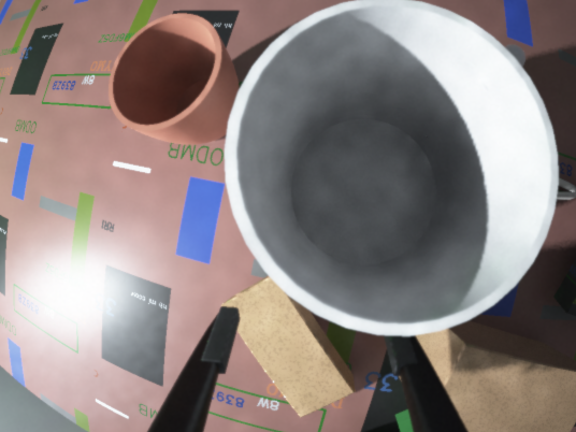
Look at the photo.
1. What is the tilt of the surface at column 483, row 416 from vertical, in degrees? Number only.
90
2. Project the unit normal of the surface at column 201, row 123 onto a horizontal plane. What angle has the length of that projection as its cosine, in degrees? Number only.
3
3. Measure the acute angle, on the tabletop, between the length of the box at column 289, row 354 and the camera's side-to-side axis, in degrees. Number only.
58
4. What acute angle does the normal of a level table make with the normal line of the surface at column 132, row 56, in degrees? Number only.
89
